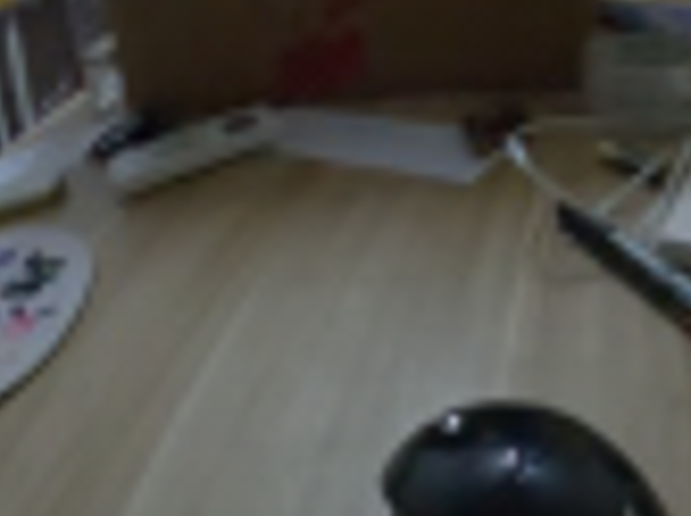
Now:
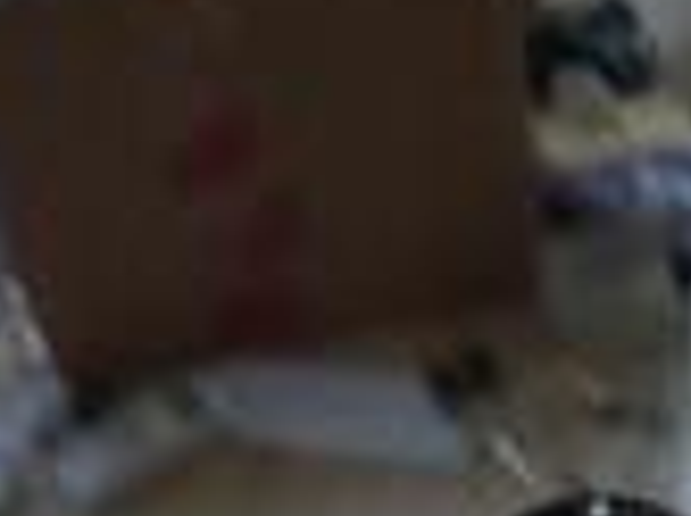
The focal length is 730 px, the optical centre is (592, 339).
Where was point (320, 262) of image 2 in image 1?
[388, 22]
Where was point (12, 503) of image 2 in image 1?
[55, 194]
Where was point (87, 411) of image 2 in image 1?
[146, 131]
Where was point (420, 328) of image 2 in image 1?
[468, 97]
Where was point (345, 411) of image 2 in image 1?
[382, 143]
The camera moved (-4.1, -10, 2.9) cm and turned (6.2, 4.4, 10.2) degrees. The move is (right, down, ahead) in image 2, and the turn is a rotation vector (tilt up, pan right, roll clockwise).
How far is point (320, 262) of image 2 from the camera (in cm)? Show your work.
Same point in image 1: (388, 22)
Lens distortion: too large to triangulate
Depth ≈ 48.8 cm
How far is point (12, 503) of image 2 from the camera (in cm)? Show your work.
Same point in image 1: (55, 194)
Lens distortion: too large to triangulate
Depth ≈ 37.4 cm
